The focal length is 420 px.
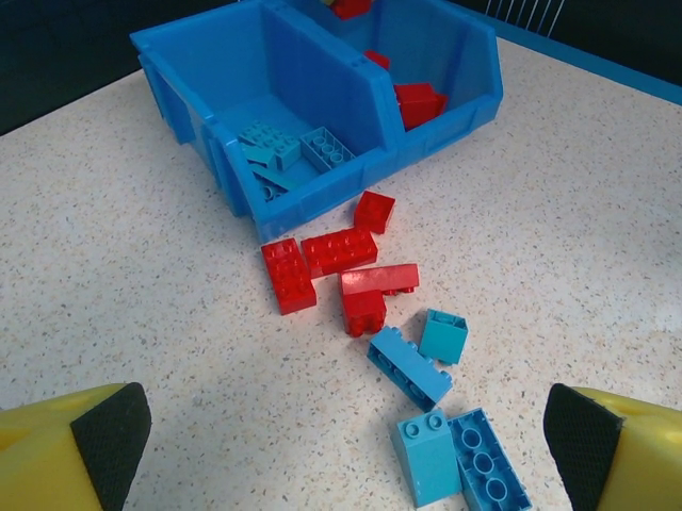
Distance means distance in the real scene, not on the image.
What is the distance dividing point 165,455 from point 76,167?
335mm

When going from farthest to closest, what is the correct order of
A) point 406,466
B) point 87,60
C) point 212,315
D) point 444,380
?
point 87,60 → point 212,315 → point 444,380 → point 406,466

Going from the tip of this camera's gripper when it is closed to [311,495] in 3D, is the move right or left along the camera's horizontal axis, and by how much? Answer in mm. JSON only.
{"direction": "left", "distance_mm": 21}

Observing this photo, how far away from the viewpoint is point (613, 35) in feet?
1.940

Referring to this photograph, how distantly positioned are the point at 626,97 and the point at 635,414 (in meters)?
0.617

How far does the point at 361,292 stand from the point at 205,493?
6.97 inches

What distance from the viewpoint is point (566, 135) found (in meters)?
0.495

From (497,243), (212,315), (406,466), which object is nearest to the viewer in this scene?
(406,466)

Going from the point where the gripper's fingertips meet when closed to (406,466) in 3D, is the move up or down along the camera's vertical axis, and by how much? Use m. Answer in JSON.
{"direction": "down", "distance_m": 0.103}

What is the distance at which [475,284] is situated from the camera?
0.371m

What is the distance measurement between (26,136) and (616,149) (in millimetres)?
694

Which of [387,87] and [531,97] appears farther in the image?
[531,97]

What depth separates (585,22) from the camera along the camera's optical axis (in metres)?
0.604

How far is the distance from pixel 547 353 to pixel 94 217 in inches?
17.22

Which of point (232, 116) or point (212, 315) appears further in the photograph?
point (232, 116)

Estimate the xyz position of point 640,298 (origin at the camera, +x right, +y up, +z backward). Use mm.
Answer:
(267, -39, -365)

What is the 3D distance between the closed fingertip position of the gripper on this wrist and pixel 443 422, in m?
0.198

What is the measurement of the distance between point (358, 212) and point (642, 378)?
0.880ft

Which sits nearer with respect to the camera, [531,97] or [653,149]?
[653,149]

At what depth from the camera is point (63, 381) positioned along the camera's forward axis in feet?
1.037

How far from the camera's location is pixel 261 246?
0.369 meters

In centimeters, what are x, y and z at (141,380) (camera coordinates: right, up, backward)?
(-15.4, -9.7, -31.7)

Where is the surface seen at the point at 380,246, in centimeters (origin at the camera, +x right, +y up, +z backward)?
(3.8, 0.8, -39.5)

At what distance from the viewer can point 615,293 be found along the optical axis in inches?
14.47

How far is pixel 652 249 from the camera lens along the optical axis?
39.7 cm

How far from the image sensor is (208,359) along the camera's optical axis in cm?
32.8

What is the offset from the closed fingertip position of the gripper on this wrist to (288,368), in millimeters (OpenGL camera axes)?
(-43, -55, -232)
